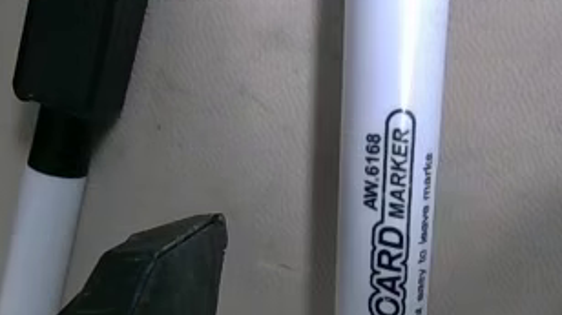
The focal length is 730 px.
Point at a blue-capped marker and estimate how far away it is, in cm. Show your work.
Location: (378, 257)
Opposite edges: (337, 243), (432, 246)
Apparent size = sqrt((432 - 337)^2 + (246 - 243)^2) = 95 px
Real size: about 1.3 cm
Depth = focal length * real size / apparent size = 730 * 1.3 / 95 = 10.0 cm
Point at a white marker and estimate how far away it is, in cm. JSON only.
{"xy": [59, 164], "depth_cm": 10.7}
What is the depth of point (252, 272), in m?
0.117
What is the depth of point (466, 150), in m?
0.110
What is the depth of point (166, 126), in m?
0.112
